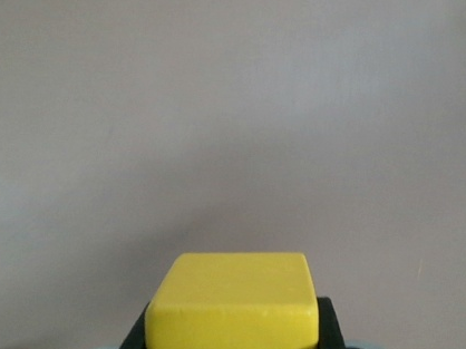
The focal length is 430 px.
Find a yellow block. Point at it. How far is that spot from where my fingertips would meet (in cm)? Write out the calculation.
Where the fingertips would meet: at (238, 319), depth ≈ 16.4 cm
Yellow block: at (233, 317), depth ≈ 11.8 cm
Ahead = object depth − fingertip depth = 11.8 − 16.4 = -4.6 cm
Right of the fingertips ≈ 0.2 cm
Down from the fingertips ≈ -1.7 cm
Straight-line distance = √(ahead² + right² + down²) = √((-4.6)² + 0.2² + (-1.7)²) = 4.9 cm
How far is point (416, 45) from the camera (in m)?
0.447
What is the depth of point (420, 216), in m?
0.465
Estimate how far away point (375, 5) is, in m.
0.443
